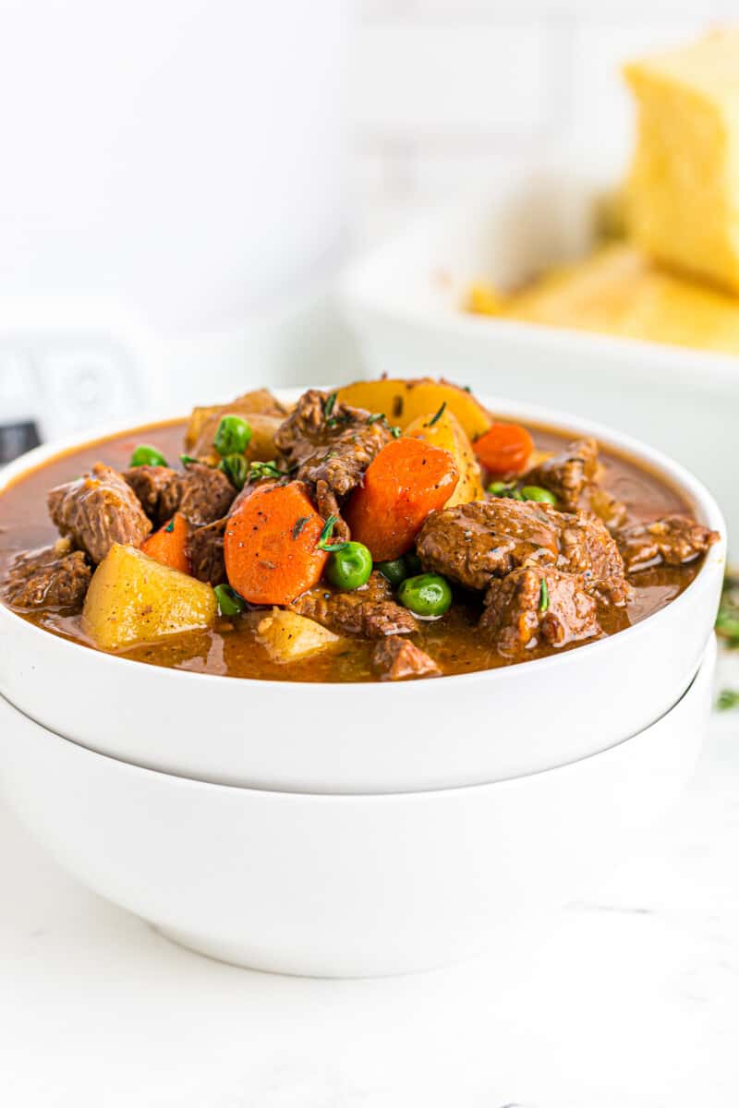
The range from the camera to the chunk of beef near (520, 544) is 405mm.
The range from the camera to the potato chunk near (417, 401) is 459mm.
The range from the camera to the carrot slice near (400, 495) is 407mm.
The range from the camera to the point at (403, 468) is 408mm.
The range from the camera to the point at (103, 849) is 390mm.
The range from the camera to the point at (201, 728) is 370mm.
